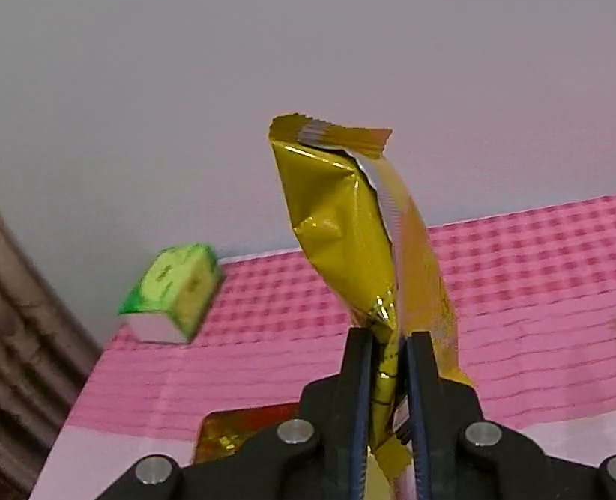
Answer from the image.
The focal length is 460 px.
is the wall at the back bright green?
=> no, it's plain greyish
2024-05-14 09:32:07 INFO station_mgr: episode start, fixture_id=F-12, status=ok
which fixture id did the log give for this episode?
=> The log gives the fixture id as F-12.
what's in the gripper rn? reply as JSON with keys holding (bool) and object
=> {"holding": true, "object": "shiny yellow packet"}
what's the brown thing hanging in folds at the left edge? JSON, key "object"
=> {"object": "curtain"}
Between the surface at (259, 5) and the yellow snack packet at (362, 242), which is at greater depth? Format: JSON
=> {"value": "surface at (259, 5)"}
